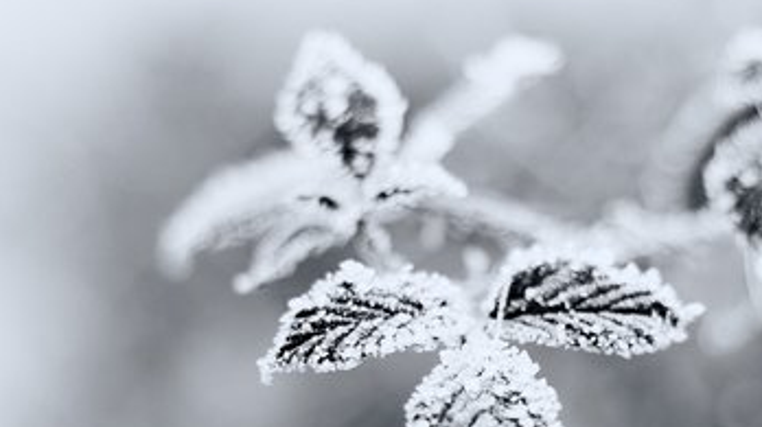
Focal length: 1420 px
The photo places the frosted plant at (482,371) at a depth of 8.3 in.
